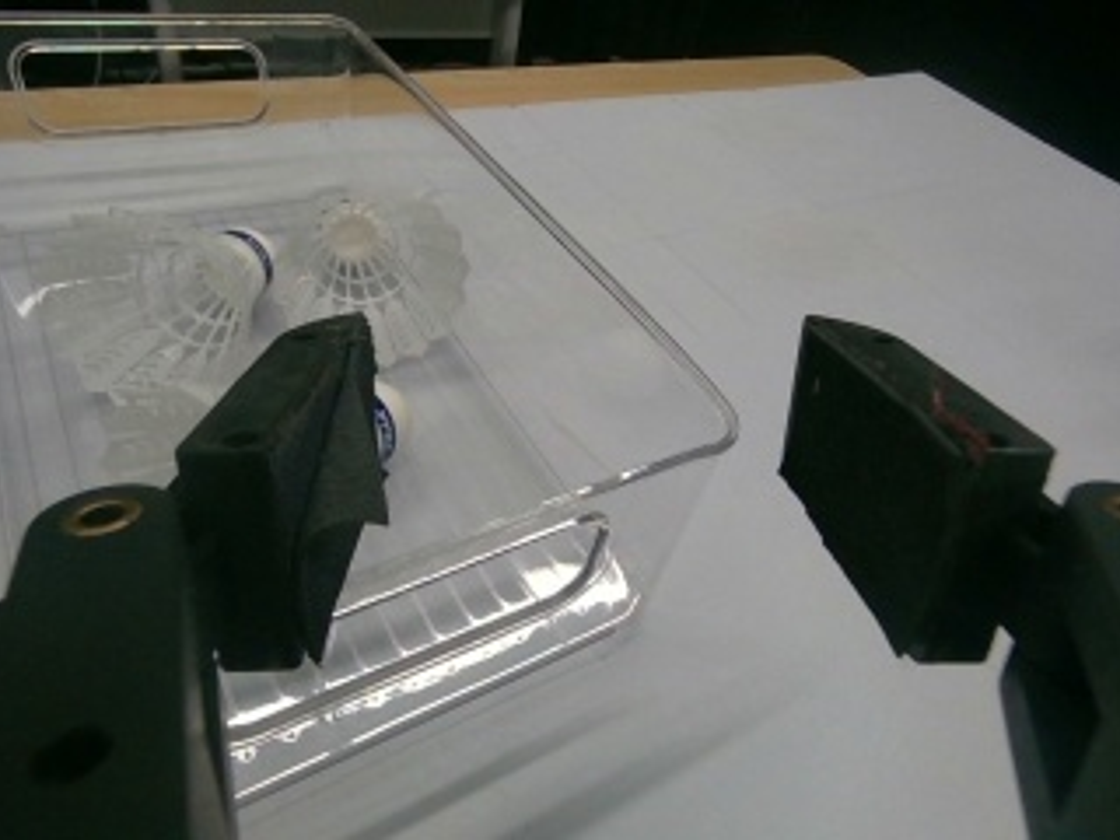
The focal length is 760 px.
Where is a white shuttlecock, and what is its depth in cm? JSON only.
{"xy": [372, 260], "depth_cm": 29.7}
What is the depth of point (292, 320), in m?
0.263
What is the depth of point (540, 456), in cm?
25.6
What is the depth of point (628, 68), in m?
0.597
